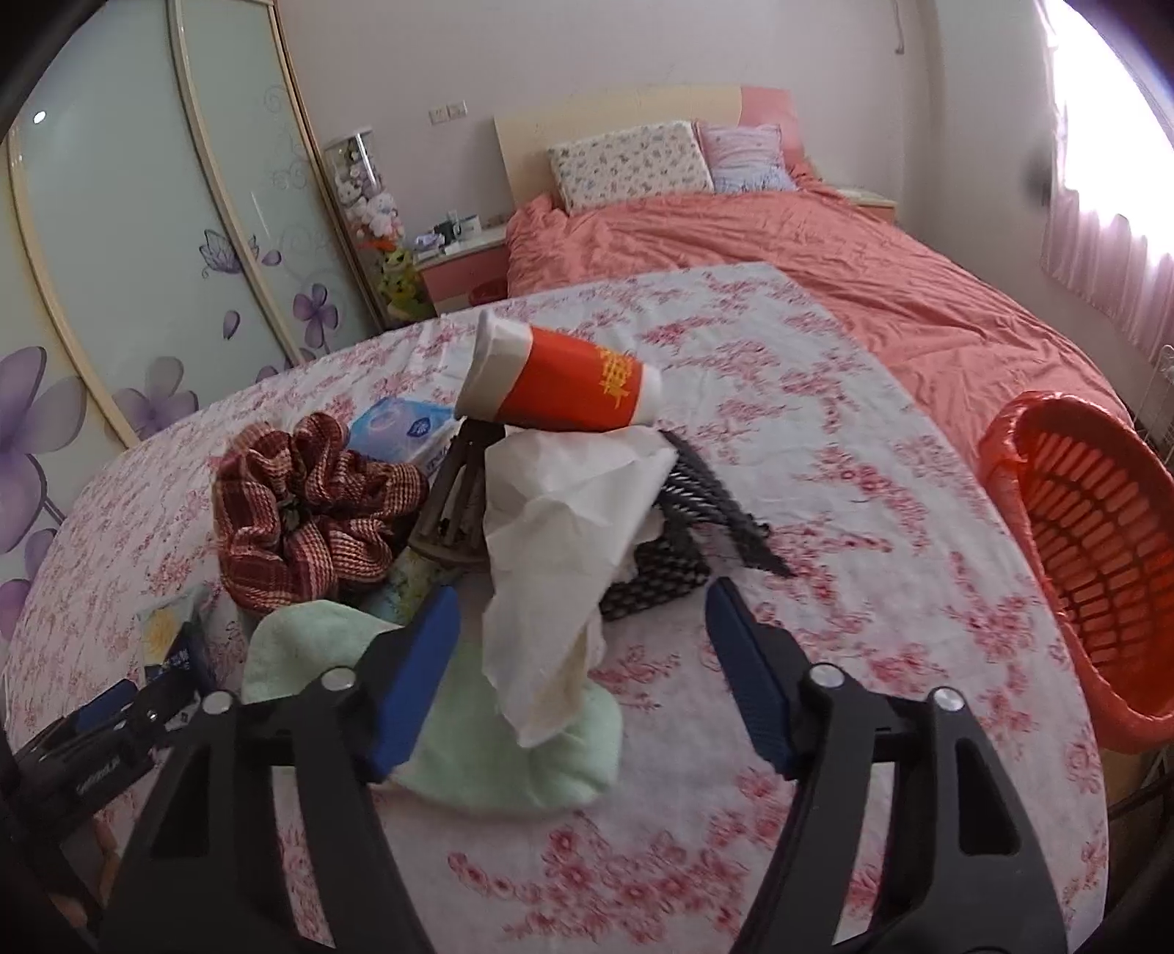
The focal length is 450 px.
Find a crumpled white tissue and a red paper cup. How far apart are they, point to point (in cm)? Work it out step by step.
Crumpled white tissue: at (566, 529), depth ≈ 13.6 cm
Red paper cup: at (566, 382), depth ≈ 17.6 cm
Gap in the image plane ≈ 5.3 cm
Depth gap = 17.6 - 13.6 = 4.0 cm
Straight-line distance = √(gap in the image plane² + depth gap²) = √(5.3² + 4.0²) = 6.6 cm
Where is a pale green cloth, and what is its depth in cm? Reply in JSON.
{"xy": [514, 756], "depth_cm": 12.3}
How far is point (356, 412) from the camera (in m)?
0.321
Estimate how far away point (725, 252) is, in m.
1.151
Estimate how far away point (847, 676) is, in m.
0.069
